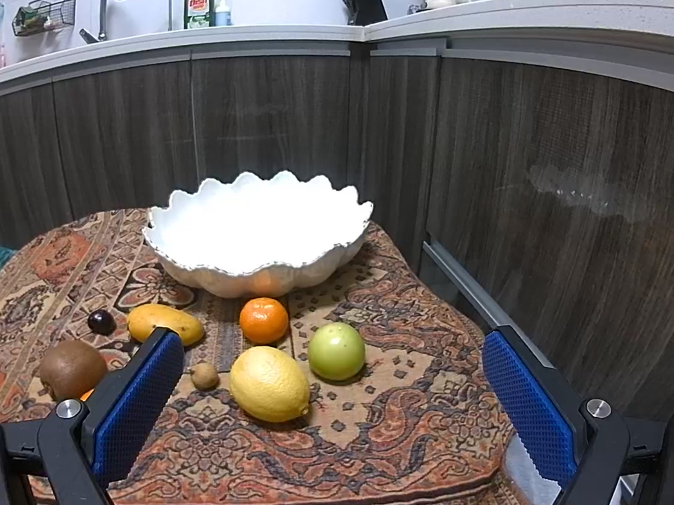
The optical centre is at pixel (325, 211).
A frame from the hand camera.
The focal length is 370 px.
Give me the signed offset of the green apple from the camera along each of the axes x right, y down, z forward, in cm. Answer: (0.3, 10.1, 27.7)
Suppose the camera sits at the origin with axes x right, y down, z forward. Where, in cm, is the dark plum? Answer: (-23.4, 10.2, 31.2)
What would the coordinates of the lemon be in the camera's reference frame (x right, y down, z forward), in cm? Answer: (-4.2, 11.0, 23.2)
